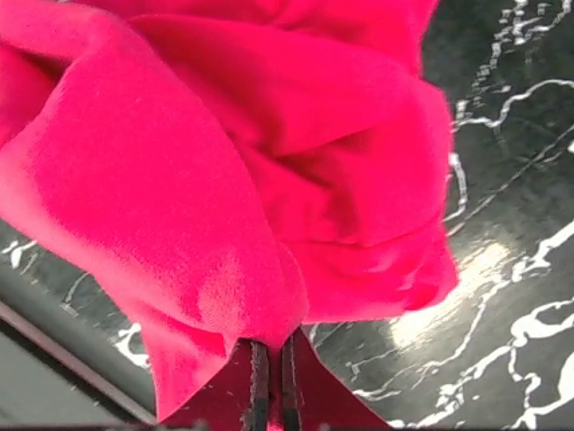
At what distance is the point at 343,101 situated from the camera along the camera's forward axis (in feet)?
0.746

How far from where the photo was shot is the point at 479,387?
0.995 feet

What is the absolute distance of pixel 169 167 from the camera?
0.456ft

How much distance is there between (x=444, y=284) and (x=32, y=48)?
201mm

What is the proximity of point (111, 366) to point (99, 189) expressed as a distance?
0.212 metres

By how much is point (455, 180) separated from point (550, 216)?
5.4 centimetres

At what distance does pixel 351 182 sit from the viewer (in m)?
0.238

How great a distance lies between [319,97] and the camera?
22.8 centimetres

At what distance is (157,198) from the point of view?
13.7 cm

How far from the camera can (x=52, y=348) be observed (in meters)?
0.317

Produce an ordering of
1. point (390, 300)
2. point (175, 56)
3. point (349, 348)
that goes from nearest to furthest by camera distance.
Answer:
point (175, 56), point (390, 300), point (349, 348)

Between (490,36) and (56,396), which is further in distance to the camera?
(56,396)

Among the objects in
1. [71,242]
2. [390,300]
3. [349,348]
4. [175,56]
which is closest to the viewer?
[71,242]

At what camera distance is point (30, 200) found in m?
0.138

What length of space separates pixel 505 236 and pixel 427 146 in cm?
7.9

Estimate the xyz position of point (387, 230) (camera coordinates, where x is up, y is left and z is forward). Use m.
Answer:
(-0.007, -0.045, 0.238)

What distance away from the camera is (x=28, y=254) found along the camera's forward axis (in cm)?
29.4

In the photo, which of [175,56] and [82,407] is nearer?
[175,56]

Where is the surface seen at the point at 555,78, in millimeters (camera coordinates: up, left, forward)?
(64, -125, 250)

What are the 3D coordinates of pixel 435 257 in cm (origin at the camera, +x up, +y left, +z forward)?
(-2.0, -7.1, 25.2)

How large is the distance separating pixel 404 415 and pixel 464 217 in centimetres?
12.9

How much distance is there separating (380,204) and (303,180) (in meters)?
0.037

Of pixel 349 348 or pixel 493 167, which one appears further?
pixel 349 348
